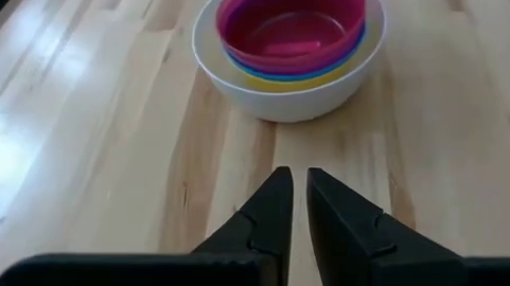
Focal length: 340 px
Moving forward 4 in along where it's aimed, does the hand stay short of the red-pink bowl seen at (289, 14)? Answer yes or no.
Yes
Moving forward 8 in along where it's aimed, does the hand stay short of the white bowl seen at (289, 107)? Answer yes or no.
No
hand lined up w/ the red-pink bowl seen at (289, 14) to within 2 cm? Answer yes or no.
No
